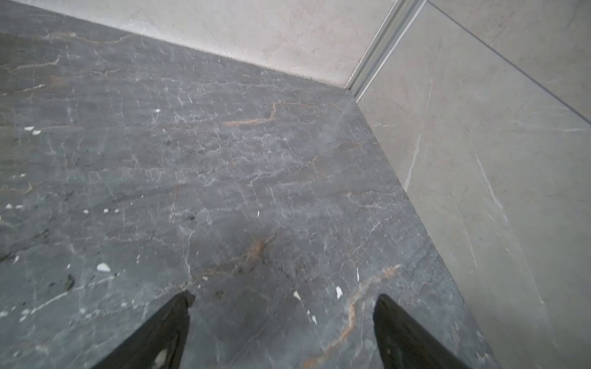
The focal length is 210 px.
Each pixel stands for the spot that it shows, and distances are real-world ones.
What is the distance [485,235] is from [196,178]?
38.8cm

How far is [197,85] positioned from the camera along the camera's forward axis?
0.305 m

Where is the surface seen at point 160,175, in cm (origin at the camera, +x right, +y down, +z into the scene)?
(-12.7, -0.8, 21.3)

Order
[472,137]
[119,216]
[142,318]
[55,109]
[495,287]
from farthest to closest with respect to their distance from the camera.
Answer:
[472,137]
[495,287]
[55,109]
[119,216]
[142,318]

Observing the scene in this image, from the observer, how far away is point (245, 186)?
23.9 cm

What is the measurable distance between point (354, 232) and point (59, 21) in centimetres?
47.7

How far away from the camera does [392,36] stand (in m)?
0.424

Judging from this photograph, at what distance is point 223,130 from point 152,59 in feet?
0.513

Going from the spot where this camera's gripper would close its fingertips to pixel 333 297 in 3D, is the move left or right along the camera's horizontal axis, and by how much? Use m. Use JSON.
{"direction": "right", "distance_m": 0.050}

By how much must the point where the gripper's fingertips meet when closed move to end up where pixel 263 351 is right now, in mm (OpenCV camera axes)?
(-15, 74, 68)

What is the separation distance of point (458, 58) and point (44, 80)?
0.553 meters

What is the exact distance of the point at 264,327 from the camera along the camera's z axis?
0.172m

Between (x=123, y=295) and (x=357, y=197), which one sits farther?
(x=357, y=197)

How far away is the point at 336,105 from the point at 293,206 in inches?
10.03

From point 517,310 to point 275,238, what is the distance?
32.0cm

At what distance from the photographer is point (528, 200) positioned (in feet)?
0.841

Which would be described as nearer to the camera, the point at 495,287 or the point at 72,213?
the point at 72,213

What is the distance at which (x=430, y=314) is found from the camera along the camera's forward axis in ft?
0.753

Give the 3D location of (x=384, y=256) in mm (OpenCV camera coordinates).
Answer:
(121, 84, 251)

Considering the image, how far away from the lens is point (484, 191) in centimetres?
29.4

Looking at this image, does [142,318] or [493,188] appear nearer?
[142,318]

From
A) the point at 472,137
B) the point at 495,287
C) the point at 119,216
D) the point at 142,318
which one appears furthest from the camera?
the point at 472,137

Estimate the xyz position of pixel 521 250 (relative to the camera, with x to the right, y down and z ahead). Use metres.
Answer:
(0.297, 0.079, 0.259)

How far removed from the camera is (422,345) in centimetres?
6.3

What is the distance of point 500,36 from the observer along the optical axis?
0.285m

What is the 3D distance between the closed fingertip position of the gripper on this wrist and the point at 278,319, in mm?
103

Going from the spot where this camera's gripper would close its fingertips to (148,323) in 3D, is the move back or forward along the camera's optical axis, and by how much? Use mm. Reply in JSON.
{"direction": "back", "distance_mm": 21}
